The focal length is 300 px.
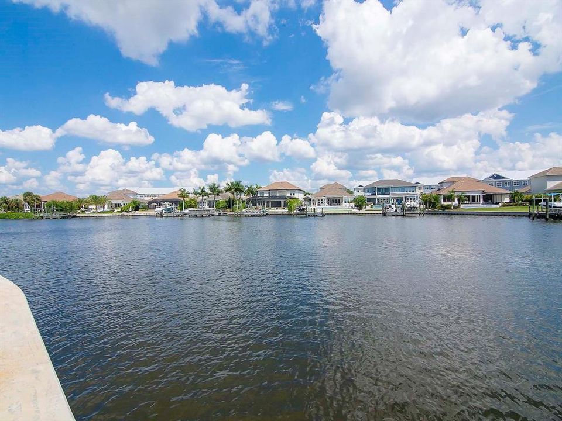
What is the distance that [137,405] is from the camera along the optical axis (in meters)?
7.80

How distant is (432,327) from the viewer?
11.9 meters

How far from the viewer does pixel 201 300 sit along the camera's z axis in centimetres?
1555

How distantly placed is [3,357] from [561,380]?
14.7m

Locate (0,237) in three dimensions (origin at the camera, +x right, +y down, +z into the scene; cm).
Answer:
(-4581, 435, 4941)

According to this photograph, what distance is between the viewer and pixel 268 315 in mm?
13484

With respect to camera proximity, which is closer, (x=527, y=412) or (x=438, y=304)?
(x=527, y=412)

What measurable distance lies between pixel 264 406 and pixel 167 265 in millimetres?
18400

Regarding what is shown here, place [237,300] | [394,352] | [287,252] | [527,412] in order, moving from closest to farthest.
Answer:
[527,412], [394,352], [237,300], [287,252]

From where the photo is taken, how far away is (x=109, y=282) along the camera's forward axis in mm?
19578

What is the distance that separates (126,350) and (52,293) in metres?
10.2

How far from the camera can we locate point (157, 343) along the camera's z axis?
436 inches

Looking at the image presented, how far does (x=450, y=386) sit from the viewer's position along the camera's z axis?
27.6 ft

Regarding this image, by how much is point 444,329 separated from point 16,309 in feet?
52.0

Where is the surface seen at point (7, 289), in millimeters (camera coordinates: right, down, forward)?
(-12172, 3509, 13492)

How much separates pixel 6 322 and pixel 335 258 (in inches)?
826

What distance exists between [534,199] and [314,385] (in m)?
72.3

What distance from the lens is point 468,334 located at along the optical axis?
11.3 metres

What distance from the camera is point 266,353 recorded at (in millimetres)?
10289

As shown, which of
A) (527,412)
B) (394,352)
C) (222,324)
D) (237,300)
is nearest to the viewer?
(527,412)

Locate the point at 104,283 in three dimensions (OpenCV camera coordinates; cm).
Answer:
(-1120, 466, 1920)

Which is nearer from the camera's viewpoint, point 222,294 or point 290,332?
point 290,332

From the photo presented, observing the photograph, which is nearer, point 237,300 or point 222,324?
point 222,324
